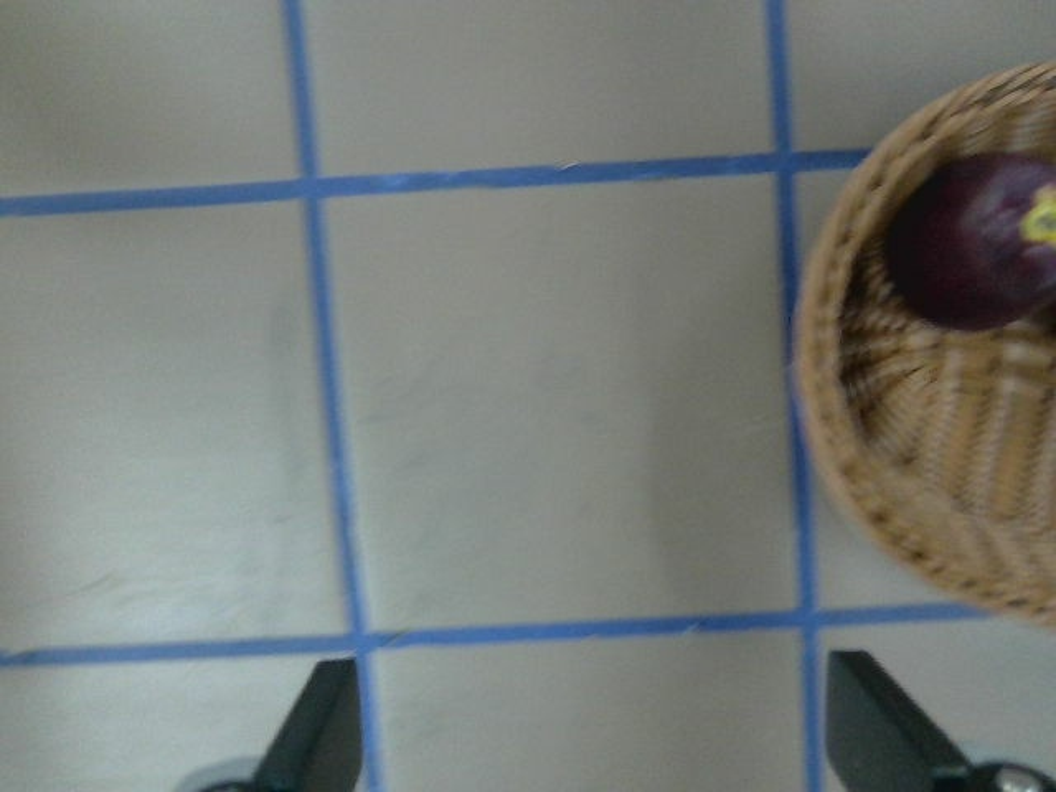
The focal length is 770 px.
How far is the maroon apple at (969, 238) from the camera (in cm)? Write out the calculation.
Actual size ~ 7.7 cm
Edges: (969, 157), (969, 330)
Size in the image = 330 - 157 = 173 px
Distance = focal length * actual size / size in the image = 770 * 7.7 / 173 = 34.3 cm
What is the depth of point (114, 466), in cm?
39.5
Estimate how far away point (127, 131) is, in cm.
37.7
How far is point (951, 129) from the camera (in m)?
0.314
